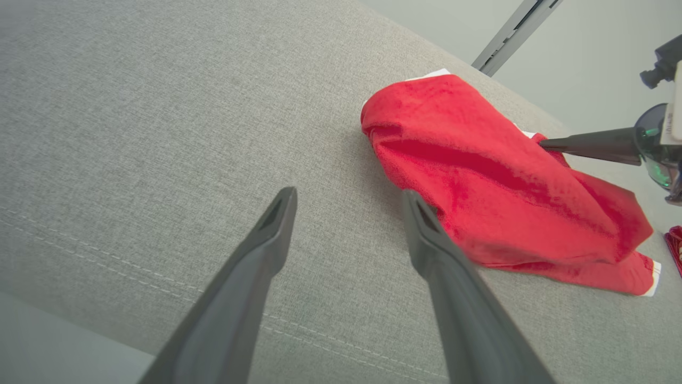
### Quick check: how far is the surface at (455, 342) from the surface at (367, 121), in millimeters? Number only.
150

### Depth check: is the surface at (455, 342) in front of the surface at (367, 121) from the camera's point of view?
yes

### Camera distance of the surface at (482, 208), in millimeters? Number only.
179

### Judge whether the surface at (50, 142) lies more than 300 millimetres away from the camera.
no

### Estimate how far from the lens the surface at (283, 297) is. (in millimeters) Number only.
165

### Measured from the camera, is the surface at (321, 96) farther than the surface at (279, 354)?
yes

